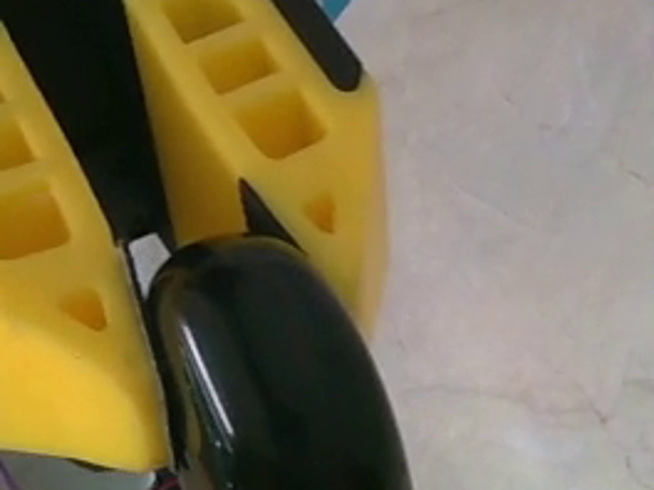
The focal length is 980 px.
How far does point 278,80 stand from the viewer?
133mm

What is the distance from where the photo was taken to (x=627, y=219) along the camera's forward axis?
0.43 m

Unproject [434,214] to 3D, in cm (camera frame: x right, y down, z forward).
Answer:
(5.9, -1.8, 54.2)

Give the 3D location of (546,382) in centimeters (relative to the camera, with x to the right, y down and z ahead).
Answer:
(9.4, 5.9, 43.1)

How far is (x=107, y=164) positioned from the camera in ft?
0.58

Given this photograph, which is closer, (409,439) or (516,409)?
(516,409)

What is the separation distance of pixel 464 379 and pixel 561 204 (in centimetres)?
9.6

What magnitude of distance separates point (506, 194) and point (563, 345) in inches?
3.93

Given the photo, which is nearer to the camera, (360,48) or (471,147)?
(471,147)

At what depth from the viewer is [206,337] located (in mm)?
99

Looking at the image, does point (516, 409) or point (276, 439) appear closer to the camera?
point (276, 439)

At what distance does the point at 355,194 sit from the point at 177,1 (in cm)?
4.1

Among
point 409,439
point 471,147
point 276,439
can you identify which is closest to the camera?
point 276,439

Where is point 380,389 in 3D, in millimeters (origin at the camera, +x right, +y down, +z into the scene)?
(5, 15, 101)

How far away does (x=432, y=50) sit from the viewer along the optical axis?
614 millimetres

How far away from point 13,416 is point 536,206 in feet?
1.29

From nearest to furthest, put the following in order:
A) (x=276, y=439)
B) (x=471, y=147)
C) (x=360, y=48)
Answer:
(x=276, y=439)
(x=471, y=147)
(x=360, y=48)

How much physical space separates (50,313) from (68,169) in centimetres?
2.1

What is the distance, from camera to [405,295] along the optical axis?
530mm

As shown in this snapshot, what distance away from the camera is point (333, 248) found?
0.399ft

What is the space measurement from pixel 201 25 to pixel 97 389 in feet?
0.19

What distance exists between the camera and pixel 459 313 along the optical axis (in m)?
0.49

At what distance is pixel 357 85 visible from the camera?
134 mm
